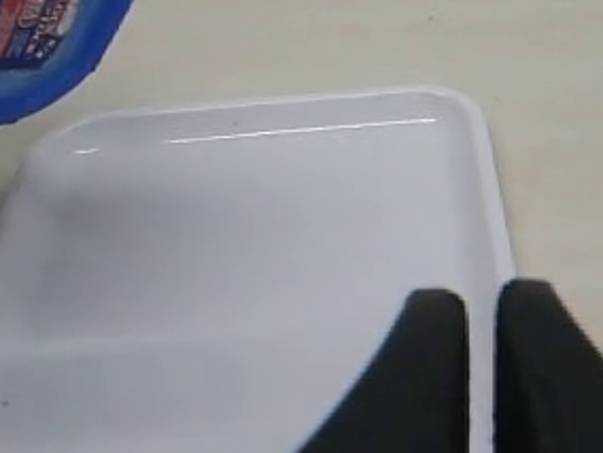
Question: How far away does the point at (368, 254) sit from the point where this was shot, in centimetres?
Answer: 40.1 cm.

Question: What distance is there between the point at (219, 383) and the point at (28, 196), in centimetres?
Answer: I'd say 13.4 cm.

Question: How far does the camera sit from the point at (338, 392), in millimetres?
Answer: That's 352 mm.

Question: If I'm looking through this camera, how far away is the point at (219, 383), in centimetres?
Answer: Estimated at 36.1 cm.

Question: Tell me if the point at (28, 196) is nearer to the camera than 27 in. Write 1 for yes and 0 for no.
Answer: 1

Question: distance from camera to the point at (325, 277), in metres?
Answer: About 0.394 m.

